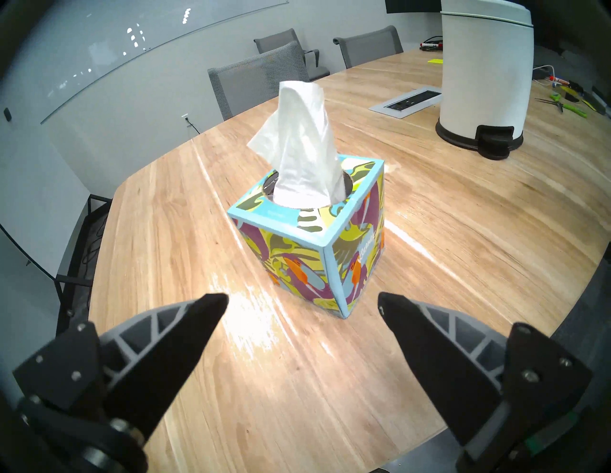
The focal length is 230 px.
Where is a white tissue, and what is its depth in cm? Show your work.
Position in the image: (302, 149)
Endpoints: (278, 91), (308, 207)
Size in pixels = √((308 - 278)² + (207 - 91)²) = 120 px
True size ≈ 8.9 cm
Depth = focal length · true size / size in pixels = 230 · 8.9 / 120 = 17.1 cm
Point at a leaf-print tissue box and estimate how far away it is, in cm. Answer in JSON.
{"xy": [308, 258], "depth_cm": 18.3}
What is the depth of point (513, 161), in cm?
34.9
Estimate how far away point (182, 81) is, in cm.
202.1
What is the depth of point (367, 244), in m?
0.228
